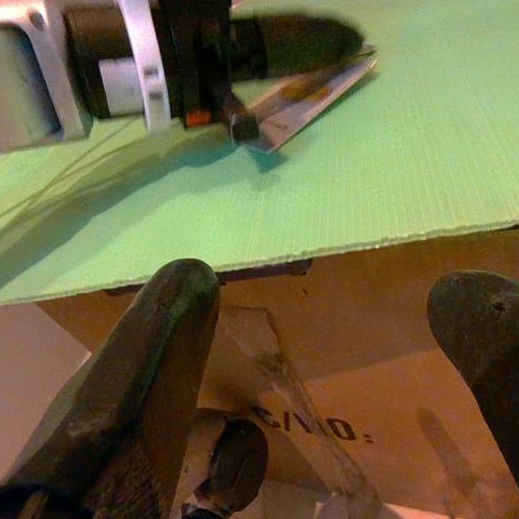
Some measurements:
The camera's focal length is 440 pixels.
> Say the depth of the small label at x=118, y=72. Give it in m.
0.190
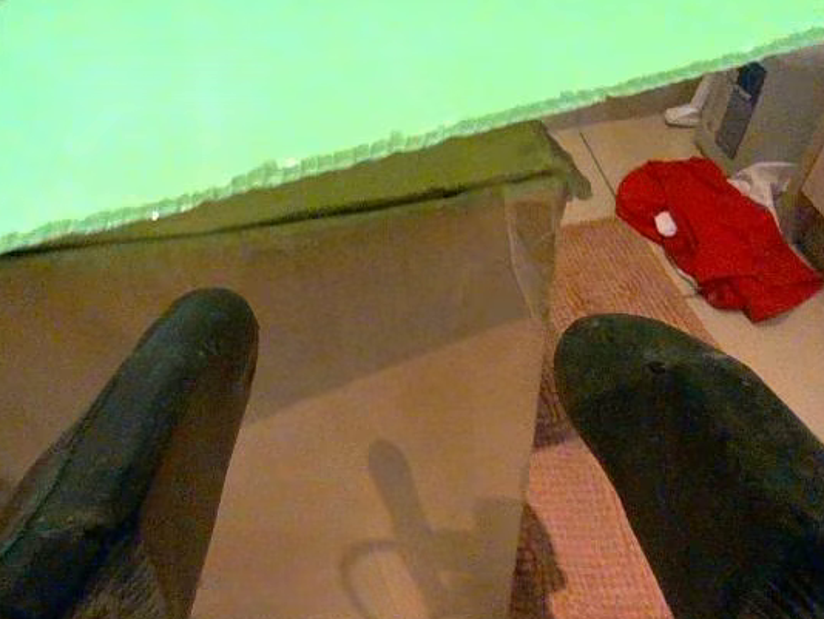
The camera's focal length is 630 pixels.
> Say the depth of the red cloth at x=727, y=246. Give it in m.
0.786
